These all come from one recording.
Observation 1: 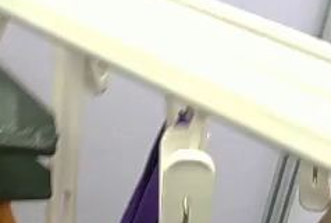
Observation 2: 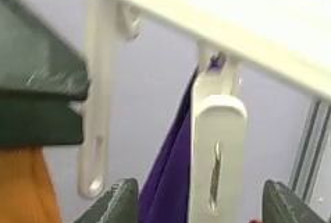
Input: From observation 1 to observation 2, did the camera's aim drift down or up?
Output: Down
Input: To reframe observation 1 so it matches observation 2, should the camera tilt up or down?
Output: Down
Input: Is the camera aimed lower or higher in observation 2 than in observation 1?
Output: Lower
